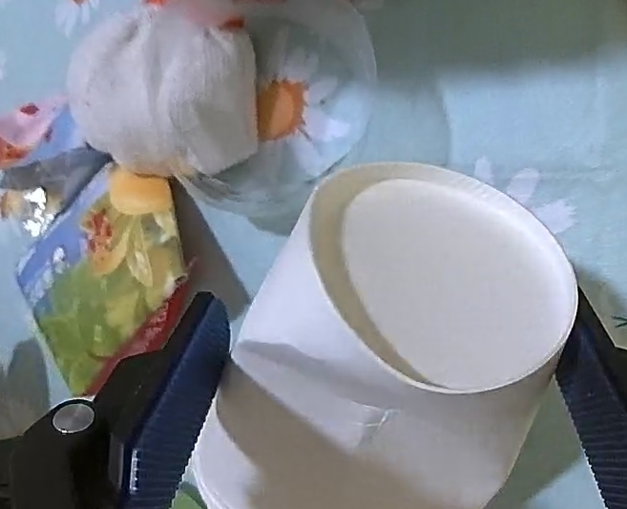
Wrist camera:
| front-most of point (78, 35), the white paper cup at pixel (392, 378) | The white paper cup at pixel (392, 378) |
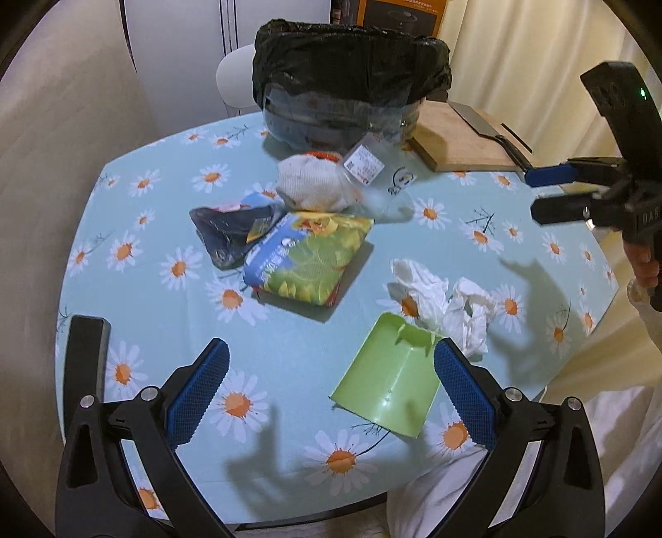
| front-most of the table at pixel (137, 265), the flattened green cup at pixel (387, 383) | The flattened green cup |
